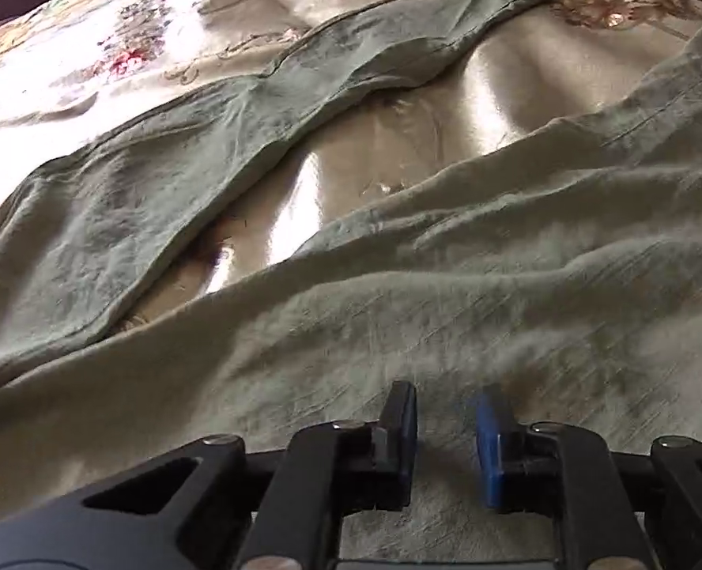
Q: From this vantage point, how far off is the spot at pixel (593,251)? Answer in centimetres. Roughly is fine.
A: 20 centimeters
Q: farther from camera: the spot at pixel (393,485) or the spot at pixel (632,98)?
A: the spot at pixel (632,98)
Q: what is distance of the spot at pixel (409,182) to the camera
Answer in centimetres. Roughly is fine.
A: 26 centimeters
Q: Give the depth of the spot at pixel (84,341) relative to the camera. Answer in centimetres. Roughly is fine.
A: 24 centimeters
